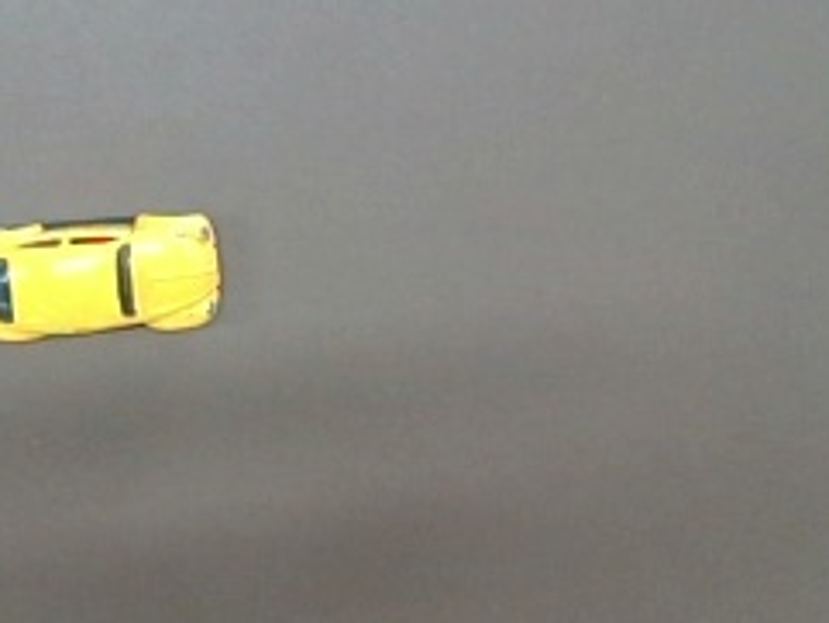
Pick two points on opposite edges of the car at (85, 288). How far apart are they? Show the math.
True size ≈ 4.5 cm
Endpoints: (80, 222), (89, 332)
Apparent size = √((89 - 80)² + (332 - 222)²) = 110 px
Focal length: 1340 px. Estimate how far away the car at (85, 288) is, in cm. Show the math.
Depth = focal length · true size / apparent size = 1340 · 4.5 / 110 = 54.8 cm
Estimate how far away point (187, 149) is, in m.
0.55
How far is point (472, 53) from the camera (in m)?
0.55
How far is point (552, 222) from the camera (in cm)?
56.4
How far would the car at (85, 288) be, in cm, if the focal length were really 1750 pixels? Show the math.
Depth = focal length · true size / apparent size = 1750 · 4.5 / 110 = 71.6 cm
